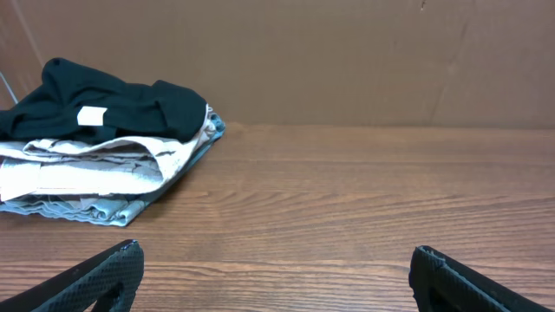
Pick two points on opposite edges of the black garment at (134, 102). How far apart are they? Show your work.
Physical span: about 26.1 cm
Endpoints: (23, 98), (206, 105)
Apparent span = sqrt((206 - 23)^2 + (105 - 98)^2) = 183 px
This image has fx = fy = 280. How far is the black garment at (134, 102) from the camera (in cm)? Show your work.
Distance = focal length * physical span / apparent span = 280 * 26.1 / 183 = 39.9 cm
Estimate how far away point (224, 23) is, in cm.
50.5
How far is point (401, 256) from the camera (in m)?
0.313
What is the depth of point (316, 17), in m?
0.505
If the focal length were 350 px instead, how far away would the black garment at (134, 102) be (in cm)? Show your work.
Distance = focal length * physical span / apparent span = 350 * 26.1 / 183 = 49.9 cm
